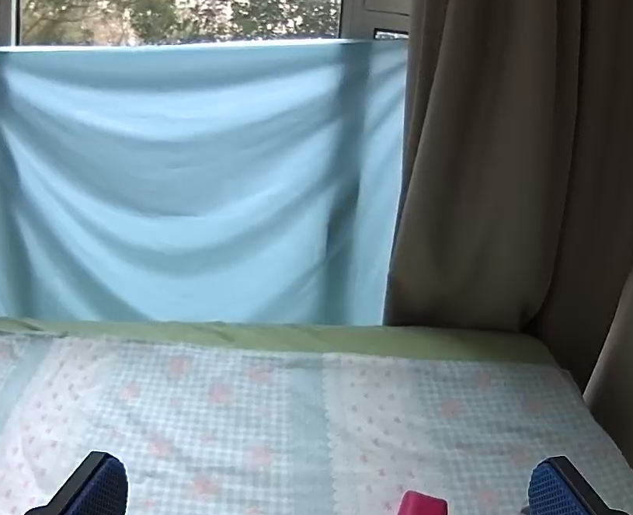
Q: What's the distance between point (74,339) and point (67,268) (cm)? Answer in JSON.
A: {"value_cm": 36.2}
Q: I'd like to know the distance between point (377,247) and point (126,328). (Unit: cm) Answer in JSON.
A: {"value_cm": 65.1}
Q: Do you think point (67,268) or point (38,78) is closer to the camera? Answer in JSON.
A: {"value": "point (38,78)"}
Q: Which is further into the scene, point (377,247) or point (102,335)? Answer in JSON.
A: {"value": "point (377,247)"}
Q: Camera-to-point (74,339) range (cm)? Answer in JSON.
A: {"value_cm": 95.7}
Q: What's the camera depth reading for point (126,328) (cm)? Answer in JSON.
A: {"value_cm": 101.7}
